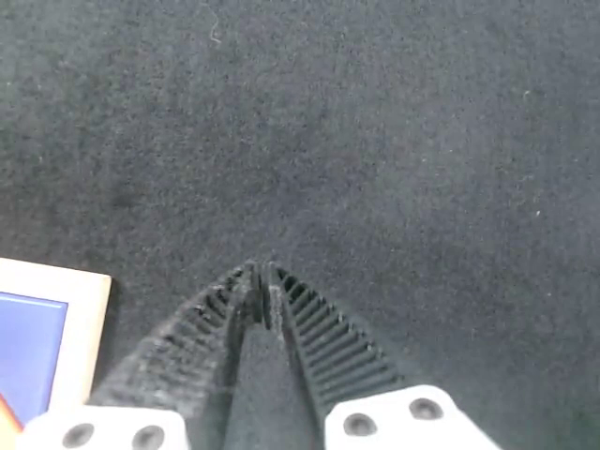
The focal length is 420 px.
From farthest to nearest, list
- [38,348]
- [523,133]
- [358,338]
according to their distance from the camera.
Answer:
[523,133] → [38,348] → [358,338]

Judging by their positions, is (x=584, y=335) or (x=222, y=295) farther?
(x=584, y=335)

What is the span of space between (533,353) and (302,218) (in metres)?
0.101

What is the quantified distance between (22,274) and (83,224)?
2.6cm

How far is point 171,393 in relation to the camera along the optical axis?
8.1cm

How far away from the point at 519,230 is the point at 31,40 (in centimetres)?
20.2

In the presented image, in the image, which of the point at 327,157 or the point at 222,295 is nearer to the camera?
the point at 222,295

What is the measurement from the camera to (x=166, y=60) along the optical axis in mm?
165

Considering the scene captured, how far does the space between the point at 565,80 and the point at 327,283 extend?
127 mm

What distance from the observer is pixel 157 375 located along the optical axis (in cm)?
8.5

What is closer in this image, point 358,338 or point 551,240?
point 358,338

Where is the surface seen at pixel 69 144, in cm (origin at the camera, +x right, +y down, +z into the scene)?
(-8.5, -2.8, 16.1)

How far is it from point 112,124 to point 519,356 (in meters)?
0.177

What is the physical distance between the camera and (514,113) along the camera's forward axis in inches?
6.71

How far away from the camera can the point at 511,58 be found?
17.2 centimetres

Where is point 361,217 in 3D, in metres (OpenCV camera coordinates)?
(0.026, 0.000, 0.164)

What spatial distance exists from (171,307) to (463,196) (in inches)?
4.69

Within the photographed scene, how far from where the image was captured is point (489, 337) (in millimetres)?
162

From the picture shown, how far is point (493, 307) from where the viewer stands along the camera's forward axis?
6.41 inches

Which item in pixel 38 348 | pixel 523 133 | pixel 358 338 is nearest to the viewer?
pixel 358 338

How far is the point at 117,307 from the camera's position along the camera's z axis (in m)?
0.157

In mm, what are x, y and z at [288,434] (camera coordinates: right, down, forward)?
(-2, 78, 155)

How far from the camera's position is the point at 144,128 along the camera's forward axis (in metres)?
0.163
